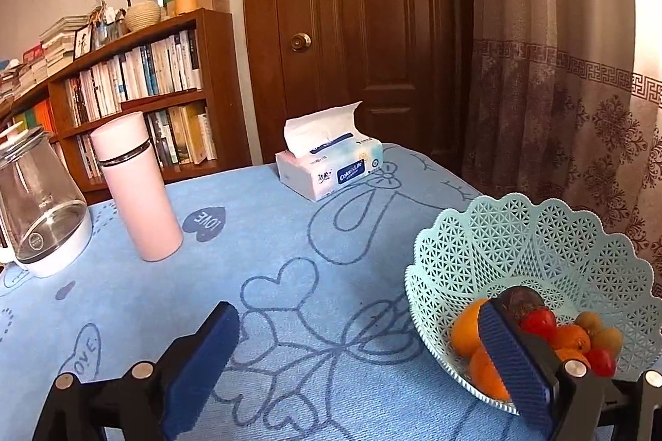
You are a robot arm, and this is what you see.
(1) If the camera pans right, does the red tomato near <540, 322> leave the frame later or earlier than whatever is at the centre right now?
Solution: Later
(2) If a crop mistakenly cut the pink flask out of the photo, which half was kept, right or left?
Solution: Right
(3) Consider two statements: the pink flask is to the right of the red tomato near <540, 322>, and the pink flask is to the left of the red tomato near <540, 322>. Which statement holds, the first claim or the second claim?
Solution: The second claim
